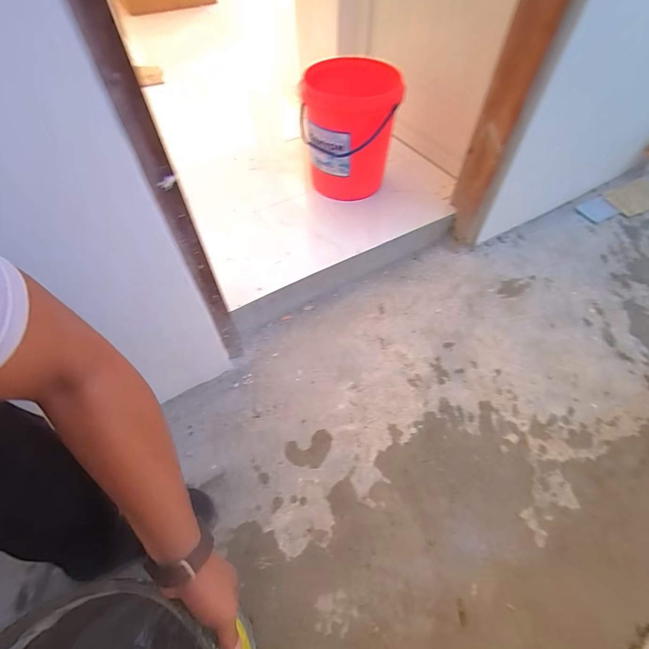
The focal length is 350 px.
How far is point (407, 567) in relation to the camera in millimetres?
682

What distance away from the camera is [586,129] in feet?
4.508

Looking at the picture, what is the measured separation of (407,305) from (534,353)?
366mm

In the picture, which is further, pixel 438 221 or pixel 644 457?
pixel 438 221

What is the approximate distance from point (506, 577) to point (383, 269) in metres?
0.809

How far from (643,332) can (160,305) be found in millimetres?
1282

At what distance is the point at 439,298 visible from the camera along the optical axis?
3.537 feet

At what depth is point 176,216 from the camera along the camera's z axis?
553 mm

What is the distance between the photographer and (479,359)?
0.949 meters

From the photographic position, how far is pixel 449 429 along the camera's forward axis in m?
0.838

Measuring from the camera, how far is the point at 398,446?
818 millimetres

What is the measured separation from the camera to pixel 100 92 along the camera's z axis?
397mm

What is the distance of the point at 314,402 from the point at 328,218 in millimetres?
679

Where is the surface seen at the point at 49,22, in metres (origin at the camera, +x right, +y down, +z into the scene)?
(-0.268, -0.294, 0.341)

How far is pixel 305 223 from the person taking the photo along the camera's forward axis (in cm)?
119.6

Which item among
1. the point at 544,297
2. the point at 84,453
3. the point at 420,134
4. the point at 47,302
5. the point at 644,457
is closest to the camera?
the point at 47,302

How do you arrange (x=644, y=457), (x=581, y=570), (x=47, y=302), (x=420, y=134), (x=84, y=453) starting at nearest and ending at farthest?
(x=47, y=302)
(x=84, y=453)
(x=581, y=570)
(x=644, y=457)
(x=420, y=134)

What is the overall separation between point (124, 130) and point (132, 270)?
227 mm

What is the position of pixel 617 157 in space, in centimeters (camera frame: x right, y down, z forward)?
(120.2, -68.6, 143.3)

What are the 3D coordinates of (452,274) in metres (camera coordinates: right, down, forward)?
(0.417, -0.164, 1.135)

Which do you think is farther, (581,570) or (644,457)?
(644,457)

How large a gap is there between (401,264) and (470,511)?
28.35 inches

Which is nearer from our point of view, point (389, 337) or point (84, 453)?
point (84, 453)
